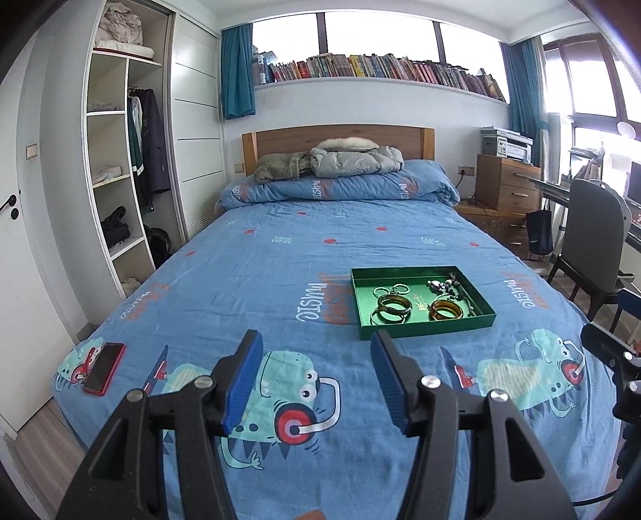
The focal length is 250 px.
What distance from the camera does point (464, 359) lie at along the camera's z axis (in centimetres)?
36.3

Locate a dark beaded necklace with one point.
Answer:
(451, 288)

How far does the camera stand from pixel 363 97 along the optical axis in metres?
1.593

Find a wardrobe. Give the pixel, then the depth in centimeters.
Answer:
[116,180], 89.6 centimeters

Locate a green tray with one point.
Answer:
[363, 304]

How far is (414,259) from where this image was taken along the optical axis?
2.392ft

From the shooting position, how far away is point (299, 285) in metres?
0.620

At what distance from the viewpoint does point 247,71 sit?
148.7cm

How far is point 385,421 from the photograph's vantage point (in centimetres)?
29.4

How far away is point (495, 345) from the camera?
0.373 m

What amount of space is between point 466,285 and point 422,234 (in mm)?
427

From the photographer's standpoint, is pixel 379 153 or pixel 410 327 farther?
pixel 379 153

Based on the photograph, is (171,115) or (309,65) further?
(309,65)

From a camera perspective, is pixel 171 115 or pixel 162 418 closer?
pixel 162 418

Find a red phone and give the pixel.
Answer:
[105,368]

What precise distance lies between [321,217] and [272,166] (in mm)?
579

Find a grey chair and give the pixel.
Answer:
(593,240)

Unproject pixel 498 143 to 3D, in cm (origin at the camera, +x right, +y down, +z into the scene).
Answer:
(142.3, -99.1, 134.7)

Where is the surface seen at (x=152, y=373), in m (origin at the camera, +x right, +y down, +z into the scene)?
(-0.328, 0.208, 0.376)

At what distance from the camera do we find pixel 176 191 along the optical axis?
1361 mm

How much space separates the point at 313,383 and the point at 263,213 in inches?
43.34

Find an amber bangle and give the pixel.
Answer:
(446, 310)

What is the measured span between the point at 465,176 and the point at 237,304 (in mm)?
2141
